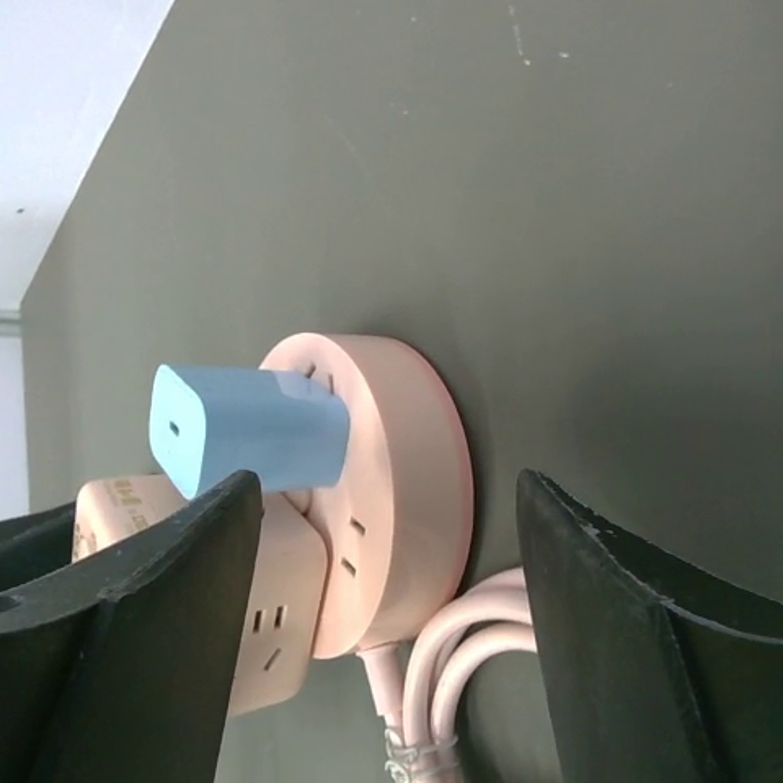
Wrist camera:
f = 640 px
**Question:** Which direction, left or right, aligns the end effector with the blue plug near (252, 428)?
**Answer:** left

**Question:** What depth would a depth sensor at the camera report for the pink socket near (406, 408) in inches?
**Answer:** 6.9 in

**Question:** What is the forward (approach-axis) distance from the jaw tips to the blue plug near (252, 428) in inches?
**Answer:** 0.7 in

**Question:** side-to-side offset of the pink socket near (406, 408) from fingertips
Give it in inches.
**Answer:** right: 0.2 in

